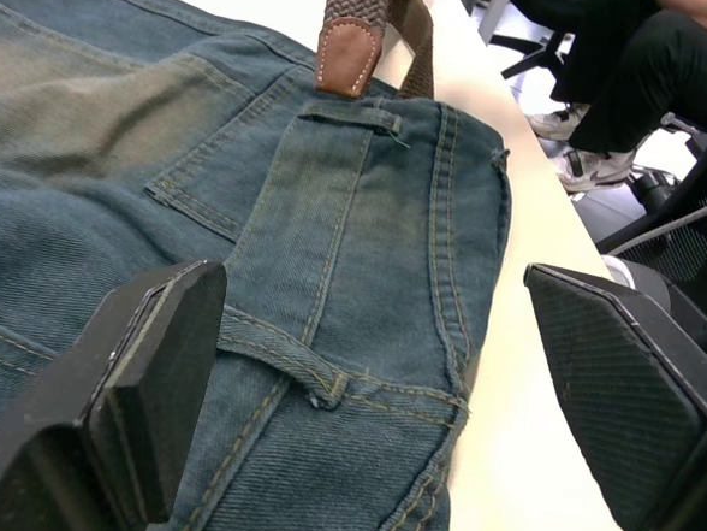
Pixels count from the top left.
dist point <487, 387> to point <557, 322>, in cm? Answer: ~9.6 centimetres
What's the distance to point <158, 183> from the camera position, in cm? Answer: ~20.5 centimetres
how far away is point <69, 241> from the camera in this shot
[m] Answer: ~0.165 metres
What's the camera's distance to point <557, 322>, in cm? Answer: ~9.1 centimetres
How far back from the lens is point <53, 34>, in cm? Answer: ~25.9 centimetres
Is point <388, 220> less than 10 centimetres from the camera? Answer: Nope
